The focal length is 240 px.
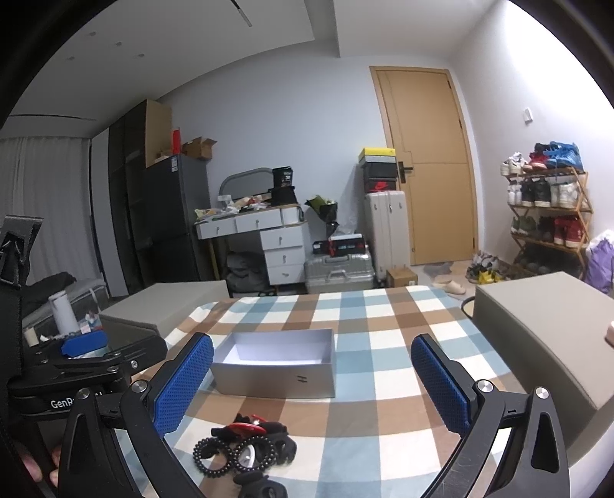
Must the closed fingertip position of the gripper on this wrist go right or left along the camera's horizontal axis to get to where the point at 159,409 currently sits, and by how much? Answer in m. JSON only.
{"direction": "left", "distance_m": 0.053}

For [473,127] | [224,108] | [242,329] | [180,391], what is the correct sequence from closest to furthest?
[180,391]
[242,329]
[473,127]
[224,108]

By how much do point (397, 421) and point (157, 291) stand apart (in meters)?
0.913

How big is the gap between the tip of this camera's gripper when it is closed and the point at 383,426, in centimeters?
20.5

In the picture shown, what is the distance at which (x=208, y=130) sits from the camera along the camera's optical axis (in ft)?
6.941

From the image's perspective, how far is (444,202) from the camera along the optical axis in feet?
6.669

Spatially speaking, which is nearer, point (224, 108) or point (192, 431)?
point (192, 431)

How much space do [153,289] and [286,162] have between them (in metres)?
1.756

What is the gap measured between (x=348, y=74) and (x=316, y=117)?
0.625 m

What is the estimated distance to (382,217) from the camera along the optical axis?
5.458 feet

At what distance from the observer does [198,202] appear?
2.090 meters

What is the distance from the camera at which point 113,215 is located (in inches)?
81.20

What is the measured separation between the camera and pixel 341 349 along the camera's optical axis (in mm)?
411

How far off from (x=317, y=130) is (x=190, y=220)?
4.835 ft

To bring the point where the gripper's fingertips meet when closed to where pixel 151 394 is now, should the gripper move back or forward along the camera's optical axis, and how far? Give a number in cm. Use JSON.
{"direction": "back", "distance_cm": 7.0}

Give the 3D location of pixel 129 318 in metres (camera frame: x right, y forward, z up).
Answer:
(-0.540, 0.527, -0.155)

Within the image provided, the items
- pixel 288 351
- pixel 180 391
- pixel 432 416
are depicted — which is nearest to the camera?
pixel 180 391

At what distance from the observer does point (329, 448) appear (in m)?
0.211

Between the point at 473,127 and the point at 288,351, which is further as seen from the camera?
the point at 473,127

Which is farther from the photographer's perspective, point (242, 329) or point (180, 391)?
point (242, 329)

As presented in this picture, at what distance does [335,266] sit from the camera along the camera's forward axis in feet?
5.248

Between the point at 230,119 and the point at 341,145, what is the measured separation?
4.032 ft

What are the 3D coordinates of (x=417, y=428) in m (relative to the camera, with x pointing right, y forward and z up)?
(0.123, 0.212, -0.193)

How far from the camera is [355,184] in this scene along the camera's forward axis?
6.928 feet

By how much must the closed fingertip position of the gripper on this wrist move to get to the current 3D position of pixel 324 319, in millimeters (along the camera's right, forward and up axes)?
(23, 413, -87)

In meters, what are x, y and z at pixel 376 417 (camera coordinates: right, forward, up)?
(0.079, 0.246, -0.191)

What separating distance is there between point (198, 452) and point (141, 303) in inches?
25.87
